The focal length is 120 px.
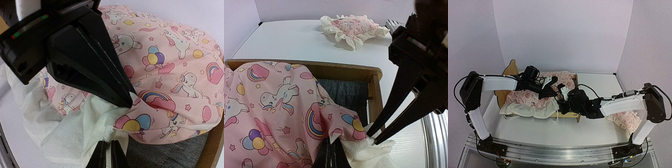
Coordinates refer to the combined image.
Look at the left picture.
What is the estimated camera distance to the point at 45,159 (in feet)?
0.680

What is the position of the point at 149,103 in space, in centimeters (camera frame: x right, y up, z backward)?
(3.5, -1.7, -10.1)

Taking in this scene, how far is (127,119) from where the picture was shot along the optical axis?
0.082m

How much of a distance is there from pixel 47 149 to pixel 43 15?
5.75 inches

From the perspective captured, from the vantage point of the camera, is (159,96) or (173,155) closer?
(159,96)

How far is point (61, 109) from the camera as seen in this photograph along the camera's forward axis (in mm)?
168

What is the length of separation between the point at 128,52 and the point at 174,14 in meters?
0.406

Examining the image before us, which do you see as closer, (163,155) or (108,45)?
(108,45)

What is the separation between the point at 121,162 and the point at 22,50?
8.8 centimetres

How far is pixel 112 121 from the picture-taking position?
0.287 feet

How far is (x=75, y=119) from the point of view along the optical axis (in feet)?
0.422

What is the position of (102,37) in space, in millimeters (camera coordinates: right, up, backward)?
(-5, 34, -82)

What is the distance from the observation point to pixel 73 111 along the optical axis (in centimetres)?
14.4

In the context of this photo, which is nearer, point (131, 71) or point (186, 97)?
point (186, 97)

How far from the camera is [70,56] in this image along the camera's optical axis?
2.75 inches

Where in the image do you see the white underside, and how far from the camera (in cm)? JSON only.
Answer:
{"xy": [80, 129], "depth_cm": 12.2}

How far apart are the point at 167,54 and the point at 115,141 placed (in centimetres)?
12.3

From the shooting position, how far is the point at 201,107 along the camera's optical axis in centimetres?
9.2
